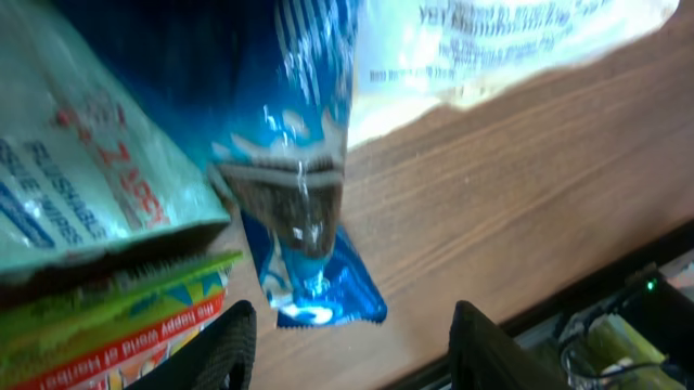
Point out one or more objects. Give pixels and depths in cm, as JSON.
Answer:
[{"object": "packet", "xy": [312, 284], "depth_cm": 13.8}]

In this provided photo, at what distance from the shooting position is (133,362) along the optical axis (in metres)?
0.116

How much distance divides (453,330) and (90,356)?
0.364 ft

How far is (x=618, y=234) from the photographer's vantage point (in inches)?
13.70

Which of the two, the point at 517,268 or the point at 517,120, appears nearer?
the point at 517,120

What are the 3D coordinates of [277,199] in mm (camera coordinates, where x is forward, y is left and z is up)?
(81, 16, -1)

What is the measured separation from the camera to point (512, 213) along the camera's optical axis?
23.9 centimetres

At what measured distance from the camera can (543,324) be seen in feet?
1.255

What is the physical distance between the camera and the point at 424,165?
17.6cm

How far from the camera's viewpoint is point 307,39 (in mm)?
61

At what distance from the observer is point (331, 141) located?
7.8 centimetres

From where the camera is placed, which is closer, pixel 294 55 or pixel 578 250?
pixel 294 55

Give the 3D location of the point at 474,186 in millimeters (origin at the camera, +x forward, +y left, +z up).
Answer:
(203, -73, 6)

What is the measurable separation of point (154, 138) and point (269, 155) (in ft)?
0.123

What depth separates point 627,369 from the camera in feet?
1.192

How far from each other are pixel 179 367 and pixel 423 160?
138mm

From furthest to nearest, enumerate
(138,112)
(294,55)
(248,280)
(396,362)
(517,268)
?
(396,362), (517,268), (248,280), (138,112), (294,55)

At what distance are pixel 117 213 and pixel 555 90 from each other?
198 millimetres
